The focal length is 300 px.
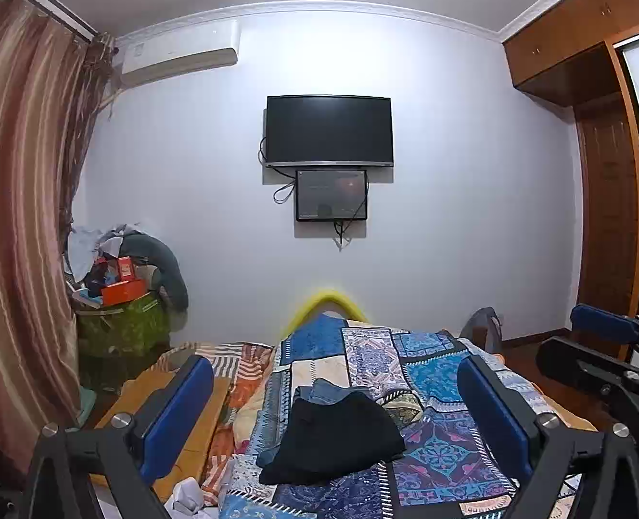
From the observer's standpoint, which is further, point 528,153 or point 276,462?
point 528,153

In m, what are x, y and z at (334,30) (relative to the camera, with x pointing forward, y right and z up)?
(1.510, 0.071, 1.505)

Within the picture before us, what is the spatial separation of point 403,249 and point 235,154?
1.148 metres

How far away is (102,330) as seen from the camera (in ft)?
3.980

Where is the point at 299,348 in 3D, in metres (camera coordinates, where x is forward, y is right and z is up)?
(0.923, -0.066, -0.284)

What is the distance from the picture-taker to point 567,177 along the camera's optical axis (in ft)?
5.596

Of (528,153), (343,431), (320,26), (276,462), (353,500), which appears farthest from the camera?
(528,153)

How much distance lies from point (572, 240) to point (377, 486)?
8.205 feet

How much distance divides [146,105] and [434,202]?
1.980m

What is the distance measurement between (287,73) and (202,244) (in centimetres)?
115.3

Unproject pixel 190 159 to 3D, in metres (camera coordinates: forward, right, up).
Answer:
(1.589, -0.776, 0.605)

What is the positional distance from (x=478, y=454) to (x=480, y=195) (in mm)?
1697

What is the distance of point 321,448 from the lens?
447 millimetres

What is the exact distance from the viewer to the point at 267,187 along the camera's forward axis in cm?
163.8

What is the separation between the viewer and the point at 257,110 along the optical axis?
157.2 cm

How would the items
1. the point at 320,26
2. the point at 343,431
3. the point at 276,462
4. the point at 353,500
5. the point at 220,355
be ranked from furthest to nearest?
the point at 320,26
the point at 220,355
the point at 343,431
the point at 276,462
the point at 353,500

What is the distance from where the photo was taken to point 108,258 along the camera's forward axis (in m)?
1.389

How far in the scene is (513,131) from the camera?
1.646 meters

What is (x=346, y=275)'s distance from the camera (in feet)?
5.656

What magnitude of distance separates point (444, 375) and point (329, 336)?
390mm

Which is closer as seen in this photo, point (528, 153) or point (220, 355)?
point (220, 355)

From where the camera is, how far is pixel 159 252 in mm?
1493

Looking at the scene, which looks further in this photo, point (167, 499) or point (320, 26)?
point (320, 26)
